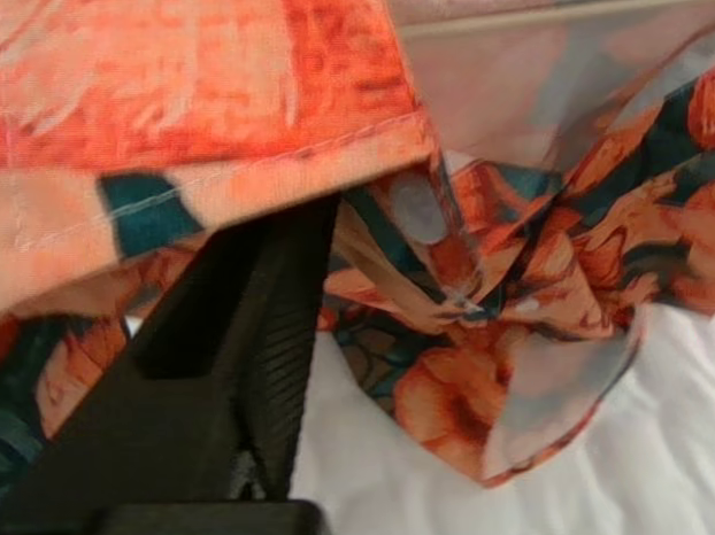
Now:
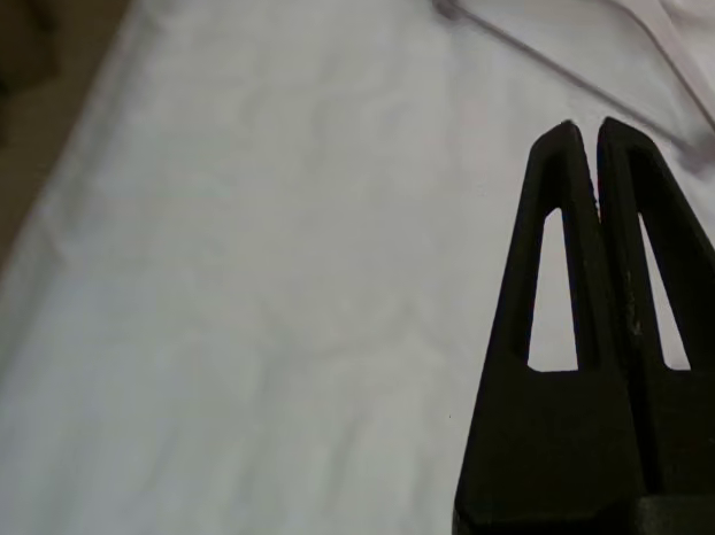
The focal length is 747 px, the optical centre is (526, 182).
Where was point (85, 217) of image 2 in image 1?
out of view
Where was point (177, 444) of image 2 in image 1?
out of view
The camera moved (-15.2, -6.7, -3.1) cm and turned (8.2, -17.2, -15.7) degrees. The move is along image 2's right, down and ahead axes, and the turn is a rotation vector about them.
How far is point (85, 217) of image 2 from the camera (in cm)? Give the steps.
Same point in image 1: out of view, so can't triangulate
Estimated depth ≈ 63.8 cm
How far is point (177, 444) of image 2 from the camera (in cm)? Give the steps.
Same point in image 1: out of view, so can't triangulate
Estimated depth ≈ 54.2 cm
